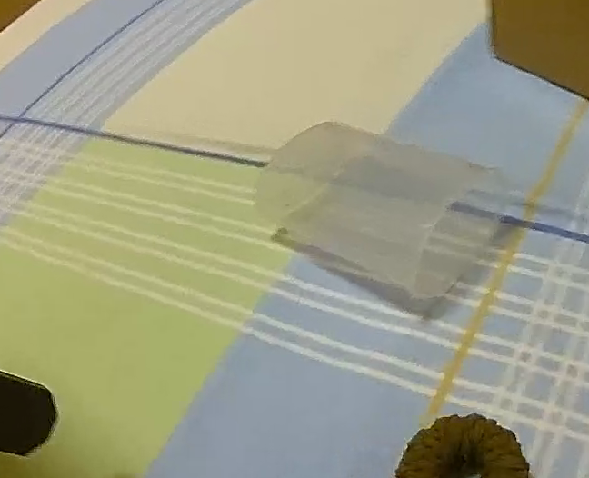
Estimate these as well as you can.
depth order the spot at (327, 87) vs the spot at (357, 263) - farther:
The spot at (327, 87).
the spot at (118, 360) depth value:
22.8 cm.
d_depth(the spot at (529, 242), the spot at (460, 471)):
7.0 cm.
